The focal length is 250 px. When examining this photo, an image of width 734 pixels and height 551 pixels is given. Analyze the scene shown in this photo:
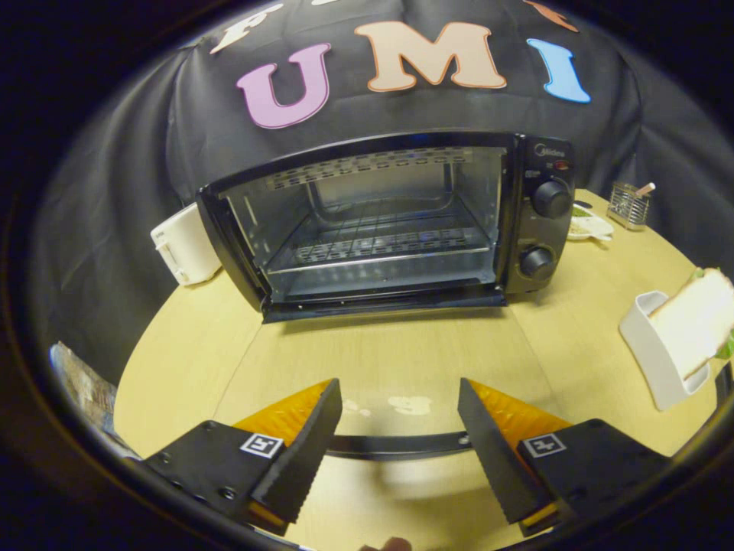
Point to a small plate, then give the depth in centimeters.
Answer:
(590, 226), 33.2 centimeters

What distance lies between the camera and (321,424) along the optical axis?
9.8 centimetres

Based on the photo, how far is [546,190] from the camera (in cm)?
15.0

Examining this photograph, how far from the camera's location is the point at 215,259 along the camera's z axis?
47.8cm

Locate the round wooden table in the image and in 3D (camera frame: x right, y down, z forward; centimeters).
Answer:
[587, 306], at (25.2, 3.9, 20.4)

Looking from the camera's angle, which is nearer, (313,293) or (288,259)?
(313,293)

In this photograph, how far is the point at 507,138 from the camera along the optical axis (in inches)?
5.55

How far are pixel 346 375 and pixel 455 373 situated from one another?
99 millimetres

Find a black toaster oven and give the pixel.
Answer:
(403, 222)

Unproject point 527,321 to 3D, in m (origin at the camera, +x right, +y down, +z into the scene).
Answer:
(0.164, 0.055, 0.217)

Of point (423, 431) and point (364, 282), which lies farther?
point (364, 282)

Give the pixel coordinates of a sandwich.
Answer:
[701,317]

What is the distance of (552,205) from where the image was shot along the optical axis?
0.151 m

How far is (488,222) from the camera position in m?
0.213

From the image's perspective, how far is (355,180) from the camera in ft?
1.363

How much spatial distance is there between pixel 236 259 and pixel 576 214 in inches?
23.64

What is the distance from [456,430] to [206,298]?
18.32 inches

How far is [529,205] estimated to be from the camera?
16.6 centimetres

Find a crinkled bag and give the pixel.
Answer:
[78, 386]

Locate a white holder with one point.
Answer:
(647, 360)

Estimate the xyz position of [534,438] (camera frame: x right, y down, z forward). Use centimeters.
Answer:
(5.5, 6.6, 5.4)

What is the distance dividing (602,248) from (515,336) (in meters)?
0.302

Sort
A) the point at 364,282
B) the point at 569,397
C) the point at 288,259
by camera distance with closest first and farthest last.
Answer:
the point at 569,397 < the point at 364,282 < the point at 288,259
